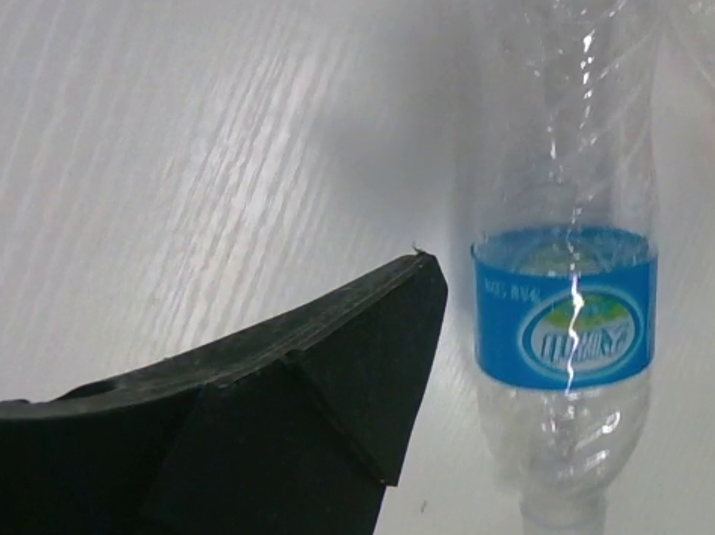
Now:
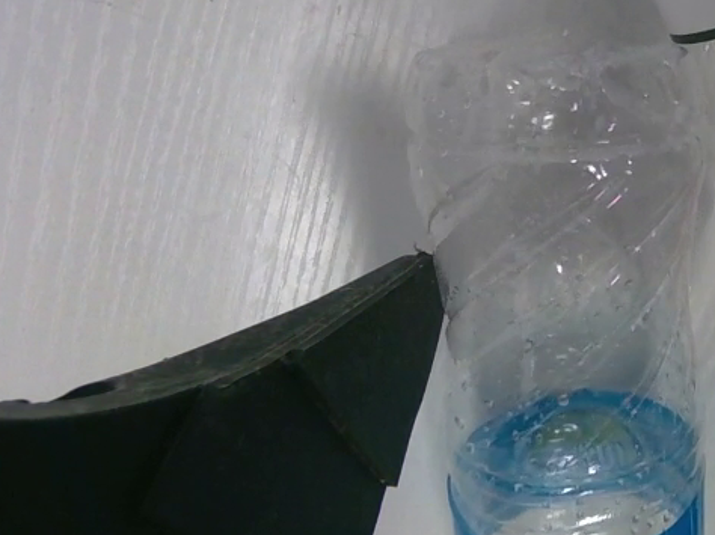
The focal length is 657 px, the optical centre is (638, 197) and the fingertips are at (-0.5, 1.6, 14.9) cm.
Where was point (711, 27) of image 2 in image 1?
out of view
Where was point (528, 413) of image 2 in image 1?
[531, 234]
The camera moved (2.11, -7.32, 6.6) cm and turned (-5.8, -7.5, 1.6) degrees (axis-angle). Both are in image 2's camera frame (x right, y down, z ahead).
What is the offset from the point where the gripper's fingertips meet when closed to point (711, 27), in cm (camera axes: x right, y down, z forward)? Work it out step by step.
In image 1: out of view, so can't triangulate
Depth by eye ≈ 13.0 cm
Right of the camera = (x − centre x) × depth ÷ focal length = (711 − 638) × 13.0 ÷ 657 = 1.4 cm
Down from the camera = (y − centre y) × depth ÷ focal length = (27 − 197) × 13.0 ÷ 657 = -3.4 cm
From the fingertips = (right, down, depth) − fingertips = (1.4, -3.4, 13.0) − (-0.5, 1.6, 14.9) = (1.9, -5.0, -1.9) cm
Between the fingers? no
